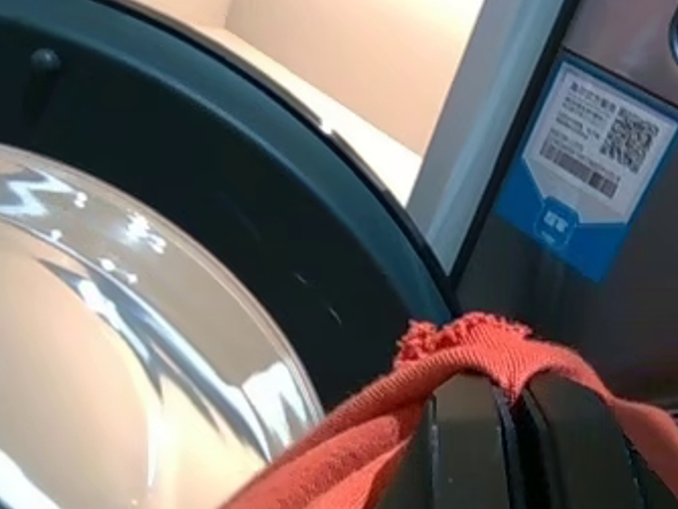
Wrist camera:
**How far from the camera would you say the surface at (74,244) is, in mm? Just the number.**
295

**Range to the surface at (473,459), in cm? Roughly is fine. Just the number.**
9

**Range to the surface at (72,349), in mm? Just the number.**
304

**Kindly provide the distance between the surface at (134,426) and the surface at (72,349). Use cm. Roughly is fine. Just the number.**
4

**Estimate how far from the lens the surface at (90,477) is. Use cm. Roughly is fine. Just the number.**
32

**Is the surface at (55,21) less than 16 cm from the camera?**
No.

